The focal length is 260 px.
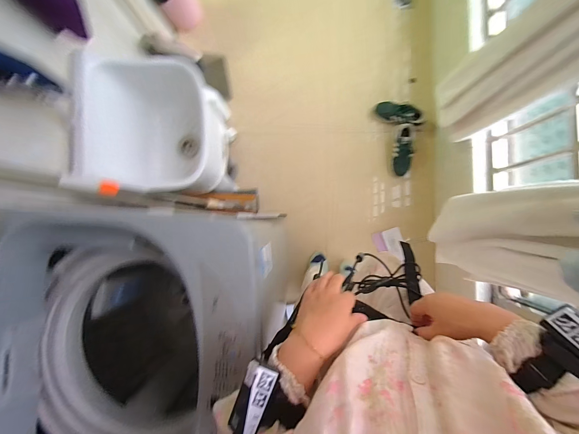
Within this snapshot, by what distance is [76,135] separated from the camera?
73.3 centimetres

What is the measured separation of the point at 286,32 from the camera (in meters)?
1.461

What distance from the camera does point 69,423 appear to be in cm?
51.0

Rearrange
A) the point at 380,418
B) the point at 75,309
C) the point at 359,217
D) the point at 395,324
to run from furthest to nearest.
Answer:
the point at 359,217 > the point at 75,309 > the point at 395,324 > the point at 380,418

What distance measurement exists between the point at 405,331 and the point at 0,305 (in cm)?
65.0

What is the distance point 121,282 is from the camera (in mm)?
795

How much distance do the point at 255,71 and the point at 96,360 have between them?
4.867 ft

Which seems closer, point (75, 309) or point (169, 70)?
point (75, 309)

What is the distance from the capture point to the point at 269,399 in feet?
0.883

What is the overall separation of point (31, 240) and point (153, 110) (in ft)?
2.092

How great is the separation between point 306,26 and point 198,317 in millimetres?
1648

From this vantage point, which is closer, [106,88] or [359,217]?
[106,88]

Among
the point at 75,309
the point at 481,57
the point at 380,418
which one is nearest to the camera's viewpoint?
the point at 380,418

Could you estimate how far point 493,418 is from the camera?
0.695 ft

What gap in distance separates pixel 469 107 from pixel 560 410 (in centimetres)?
94.2

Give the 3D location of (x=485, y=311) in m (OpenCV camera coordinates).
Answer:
(0.243, 0.117, 0.320)

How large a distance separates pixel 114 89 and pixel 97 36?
0.452 feet

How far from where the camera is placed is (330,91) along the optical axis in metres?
1.368

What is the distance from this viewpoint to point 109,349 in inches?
32.43

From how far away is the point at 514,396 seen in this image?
0.693 feet

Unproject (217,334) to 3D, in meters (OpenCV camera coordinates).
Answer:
(-0.116, 0.189, 0.414)

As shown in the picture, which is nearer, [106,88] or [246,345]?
[246,345]

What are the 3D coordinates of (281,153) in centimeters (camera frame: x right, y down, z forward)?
(-3.9, -31.2, 127.0)
